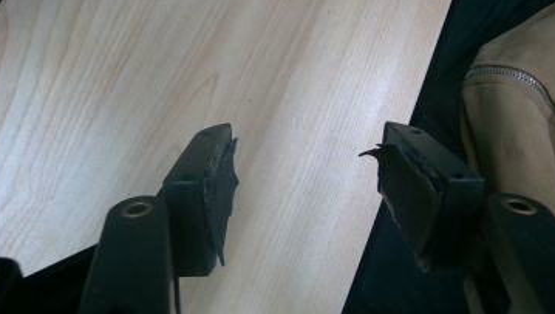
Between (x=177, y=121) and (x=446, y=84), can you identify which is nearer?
(x=177, y=121)

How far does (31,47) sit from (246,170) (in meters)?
0.139

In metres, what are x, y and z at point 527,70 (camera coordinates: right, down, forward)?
(0.200, -0.069, 0.261)

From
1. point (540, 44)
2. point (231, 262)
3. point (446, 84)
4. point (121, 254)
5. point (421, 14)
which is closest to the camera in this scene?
point (121, 254)

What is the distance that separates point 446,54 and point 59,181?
34.8 centimetres

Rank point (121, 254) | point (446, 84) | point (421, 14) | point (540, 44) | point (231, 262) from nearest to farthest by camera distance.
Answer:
point (121, 254)
point (231, 262)
point (421, 14)
point (540, 44)
point (446, 84)

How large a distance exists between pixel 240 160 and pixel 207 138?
0.312ft

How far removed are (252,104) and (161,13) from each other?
3.07 inches

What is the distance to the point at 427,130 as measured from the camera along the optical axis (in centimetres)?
32.1

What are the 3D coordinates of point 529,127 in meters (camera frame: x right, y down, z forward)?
(0.187, -0.022, 0.243)

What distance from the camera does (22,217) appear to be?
0.180 m

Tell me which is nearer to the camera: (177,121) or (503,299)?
(503,299)

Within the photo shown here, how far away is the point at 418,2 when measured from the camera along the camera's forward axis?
0.763 feet

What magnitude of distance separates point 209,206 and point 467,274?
0.064 meters

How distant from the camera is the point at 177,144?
0.195 meters

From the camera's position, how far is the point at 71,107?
0.189m

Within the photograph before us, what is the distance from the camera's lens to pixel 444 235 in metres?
0.078

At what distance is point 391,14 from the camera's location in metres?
0.228

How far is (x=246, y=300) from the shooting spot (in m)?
0.191

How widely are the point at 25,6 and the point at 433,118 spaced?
1.068 ft

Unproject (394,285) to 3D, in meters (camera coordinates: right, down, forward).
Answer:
(0.108, 0.118, 0.305)

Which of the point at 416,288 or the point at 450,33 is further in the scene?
the point at 450,33

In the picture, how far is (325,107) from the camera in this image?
211mm
